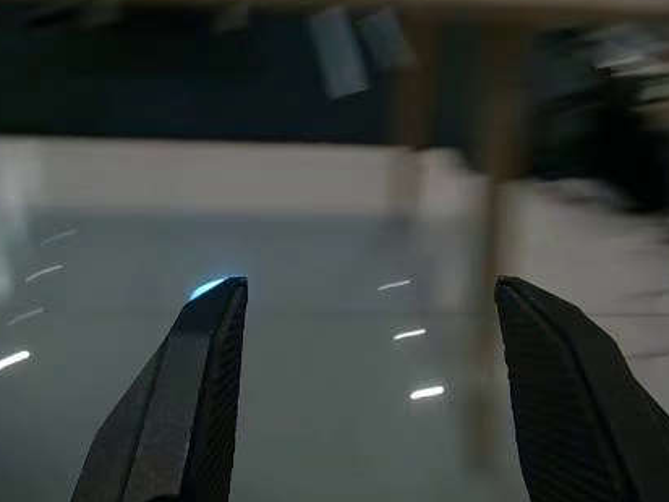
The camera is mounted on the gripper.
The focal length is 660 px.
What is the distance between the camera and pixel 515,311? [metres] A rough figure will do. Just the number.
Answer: 0.10
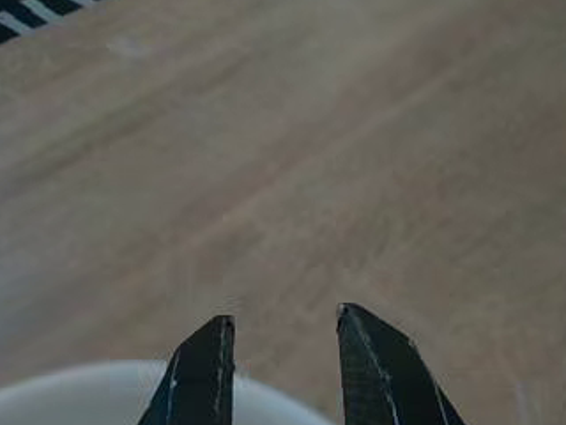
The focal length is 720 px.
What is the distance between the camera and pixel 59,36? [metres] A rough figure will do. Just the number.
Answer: 0.44
